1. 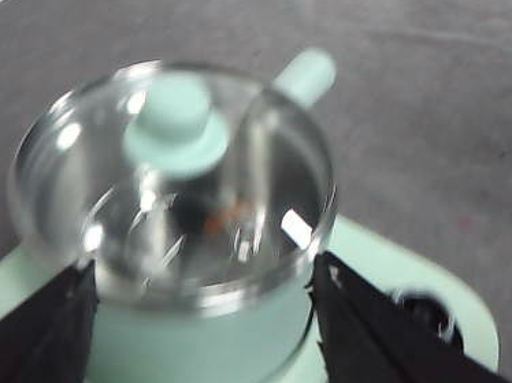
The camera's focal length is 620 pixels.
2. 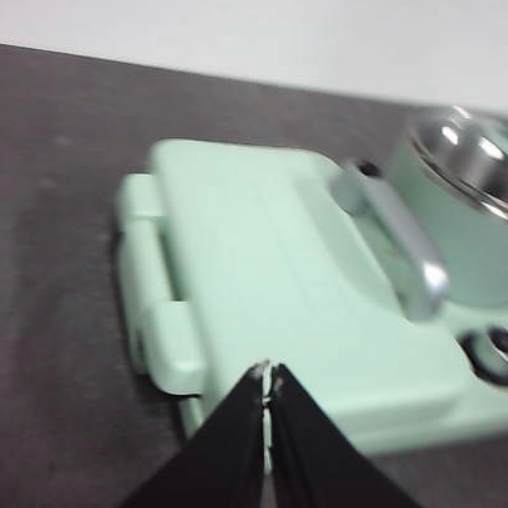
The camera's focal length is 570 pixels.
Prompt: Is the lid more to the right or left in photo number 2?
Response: right

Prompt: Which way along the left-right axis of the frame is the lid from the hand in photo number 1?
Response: left

